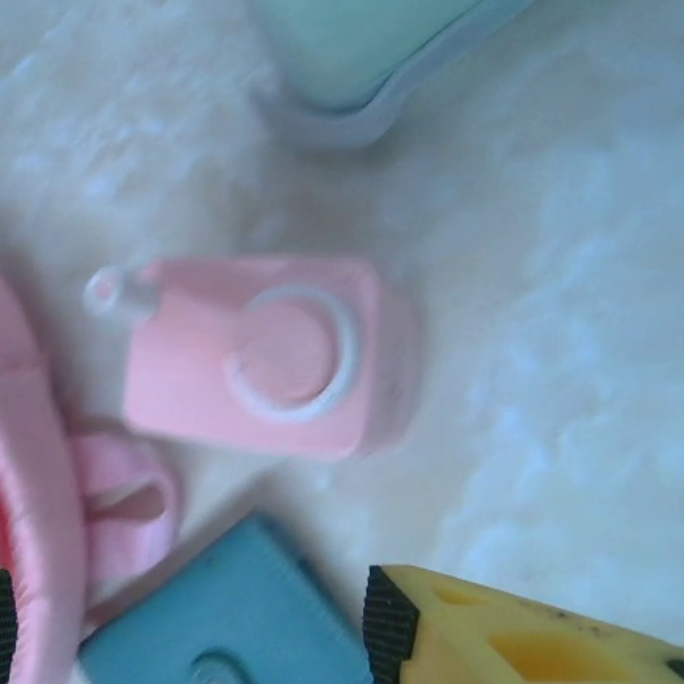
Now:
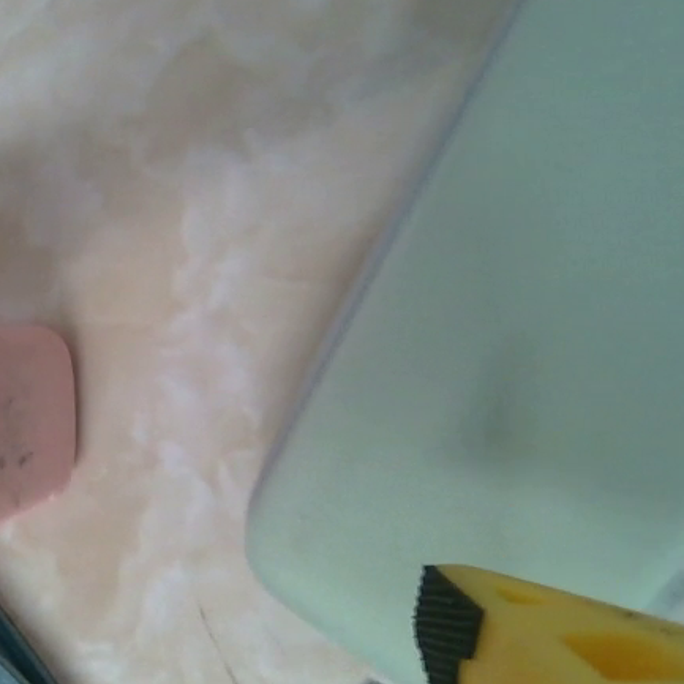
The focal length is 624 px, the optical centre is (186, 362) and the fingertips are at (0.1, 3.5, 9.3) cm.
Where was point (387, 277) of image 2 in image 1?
out of view
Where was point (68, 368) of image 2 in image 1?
[416, 332]
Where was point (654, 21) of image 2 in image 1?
out of view
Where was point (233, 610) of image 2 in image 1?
[562, 573]
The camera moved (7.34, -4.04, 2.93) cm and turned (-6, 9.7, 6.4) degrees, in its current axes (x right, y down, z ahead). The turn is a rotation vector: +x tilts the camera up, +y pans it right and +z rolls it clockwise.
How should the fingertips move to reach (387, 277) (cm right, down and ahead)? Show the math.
Same point in image 1: out of view, so can't triangulate
Estimated depth ≈ 15.1 cm
Right of the camera = (x - centre x) × depth / focal length = (387 - 186) × 15.1 / 624 = 4.9 cm
Down from the camera = (y - centre y) × depth / focal length = (277 - 362) × 15.1 / 624 = -2.1 cm
From the fingertips = (right, down, depth) - fingertips = (4.9, -2.1, 15.1) - (0.1, 3.5, 9.3) = (4.8, -5.6, 5.8) cm
Between the fingers? no
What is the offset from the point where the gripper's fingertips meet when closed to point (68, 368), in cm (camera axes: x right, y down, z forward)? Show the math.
Same point in image 1: (416, 332)
Lens distortion: small
Without the rotation = (416, 332) rotated by (6, -9.7, -6.4) degrees = (296, 250)
Shift in x = 296 - 68 = 228 px
Pixels from centre = 296 - 186 = 110 px
Depth = (focal length × move right - pixels from centre × move ahead) / shift = (624 × 7.34 - 110 × 2.93) / 228 = (4580.16 - 322.3) / 228 = 4257.86 / 228 = 18.7 cm
Right of the camera = (x - centre x) × depth / focal length = (68 - 186) × 18.7 / 624 = -3.5 cm
Down from the camera = (y - centre y) × depth / focal length = (368 - 362) × 18.7 / 624 = 0.2 cm
From the fingertips = (right, down, depth) - fingertips = (-3.5, 0.2, 18.7) - (0.1, 3.5, 9.3) = (-3.6, -3.3, 9.4) cm
Between the fingers? no
